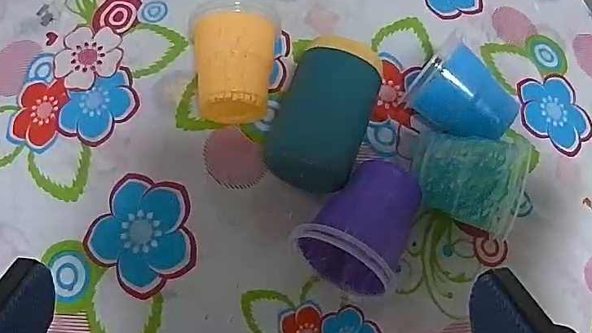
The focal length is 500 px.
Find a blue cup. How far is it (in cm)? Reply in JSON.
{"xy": [464, 91], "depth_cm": 35.6}
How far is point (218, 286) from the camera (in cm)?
34.6
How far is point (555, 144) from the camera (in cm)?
39.3
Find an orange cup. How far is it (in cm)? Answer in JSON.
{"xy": [234, 65], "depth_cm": 37.5}
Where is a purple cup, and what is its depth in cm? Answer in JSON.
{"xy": [362, 226], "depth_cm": 29.8}
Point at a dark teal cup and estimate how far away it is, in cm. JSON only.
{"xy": [321, 116], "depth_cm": 35.5}
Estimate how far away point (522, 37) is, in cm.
45.4
